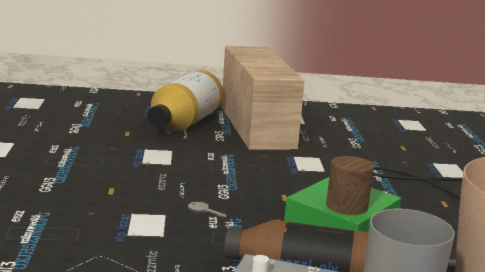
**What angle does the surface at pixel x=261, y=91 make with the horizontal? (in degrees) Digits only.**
90

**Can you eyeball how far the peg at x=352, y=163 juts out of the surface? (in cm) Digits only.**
4.8

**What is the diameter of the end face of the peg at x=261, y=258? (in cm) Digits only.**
1.3

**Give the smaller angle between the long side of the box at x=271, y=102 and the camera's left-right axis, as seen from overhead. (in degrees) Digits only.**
77

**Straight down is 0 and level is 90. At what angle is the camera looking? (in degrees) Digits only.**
71

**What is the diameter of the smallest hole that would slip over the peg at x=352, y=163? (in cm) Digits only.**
4.5

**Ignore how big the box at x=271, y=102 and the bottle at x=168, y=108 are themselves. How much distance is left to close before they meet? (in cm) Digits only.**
0.7

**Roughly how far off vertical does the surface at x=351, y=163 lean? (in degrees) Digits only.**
90

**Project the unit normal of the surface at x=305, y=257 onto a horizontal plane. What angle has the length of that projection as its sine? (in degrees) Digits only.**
72

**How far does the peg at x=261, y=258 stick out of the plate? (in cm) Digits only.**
1.4

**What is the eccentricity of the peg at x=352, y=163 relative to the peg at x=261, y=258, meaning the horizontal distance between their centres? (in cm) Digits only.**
16.9

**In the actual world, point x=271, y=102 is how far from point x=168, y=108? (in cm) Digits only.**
14.1

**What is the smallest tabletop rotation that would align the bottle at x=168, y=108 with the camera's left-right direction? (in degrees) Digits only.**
69

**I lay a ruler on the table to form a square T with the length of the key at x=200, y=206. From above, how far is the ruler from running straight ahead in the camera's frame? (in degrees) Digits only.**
44

